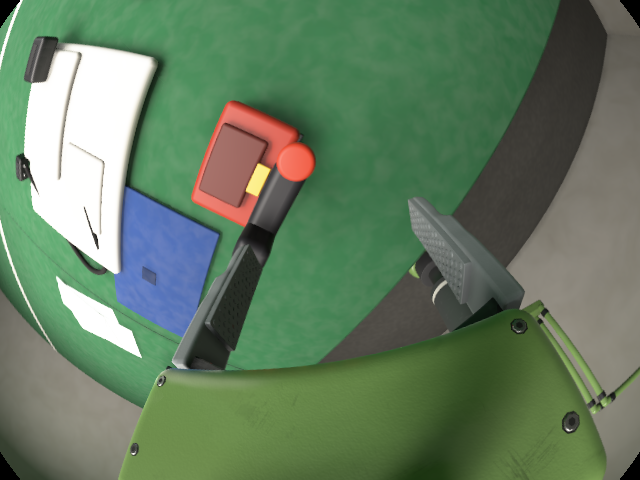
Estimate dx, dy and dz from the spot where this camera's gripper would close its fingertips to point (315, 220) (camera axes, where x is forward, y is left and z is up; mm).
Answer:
(337, 16, 39)

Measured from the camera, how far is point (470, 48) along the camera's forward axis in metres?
0.293

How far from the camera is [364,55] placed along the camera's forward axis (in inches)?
12.70

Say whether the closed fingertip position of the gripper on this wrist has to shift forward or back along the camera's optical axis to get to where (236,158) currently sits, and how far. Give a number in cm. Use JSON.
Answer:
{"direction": "forward", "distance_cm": 17.1}

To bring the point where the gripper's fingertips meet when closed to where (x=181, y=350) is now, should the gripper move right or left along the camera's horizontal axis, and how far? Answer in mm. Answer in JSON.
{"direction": "left", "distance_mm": 64}

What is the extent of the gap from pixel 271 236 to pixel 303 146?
8.3cm

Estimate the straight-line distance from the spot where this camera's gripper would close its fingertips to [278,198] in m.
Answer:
0.068

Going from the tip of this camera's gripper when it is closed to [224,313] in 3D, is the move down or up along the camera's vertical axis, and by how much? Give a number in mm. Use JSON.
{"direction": "down", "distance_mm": 37}

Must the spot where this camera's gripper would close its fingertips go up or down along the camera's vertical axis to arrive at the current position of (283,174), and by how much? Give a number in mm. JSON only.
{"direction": "up", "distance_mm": 48}

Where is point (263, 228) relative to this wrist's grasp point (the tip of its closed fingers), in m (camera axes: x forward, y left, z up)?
(0.056, 0.057, 0.008)

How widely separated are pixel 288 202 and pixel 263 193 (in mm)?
23

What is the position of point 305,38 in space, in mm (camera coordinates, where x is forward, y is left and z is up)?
(304, 26, 362)

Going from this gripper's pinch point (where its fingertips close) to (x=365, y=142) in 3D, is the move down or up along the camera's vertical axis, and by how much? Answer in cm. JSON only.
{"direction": "up", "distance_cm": 18.3}

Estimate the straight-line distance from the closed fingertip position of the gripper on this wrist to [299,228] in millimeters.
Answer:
349

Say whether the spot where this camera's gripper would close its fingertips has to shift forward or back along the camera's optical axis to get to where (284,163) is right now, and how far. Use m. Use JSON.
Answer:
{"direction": "forward", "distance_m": 0.019}

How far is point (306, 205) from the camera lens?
466mm

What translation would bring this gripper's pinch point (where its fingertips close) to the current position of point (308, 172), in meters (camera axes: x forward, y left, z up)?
(0.024, 0.015, 0.049)

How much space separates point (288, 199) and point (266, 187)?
21 mm

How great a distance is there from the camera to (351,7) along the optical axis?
270 millimetres

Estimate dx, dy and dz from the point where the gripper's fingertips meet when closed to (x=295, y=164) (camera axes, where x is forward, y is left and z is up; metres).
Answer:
(0.020, 0.025, 0.055)
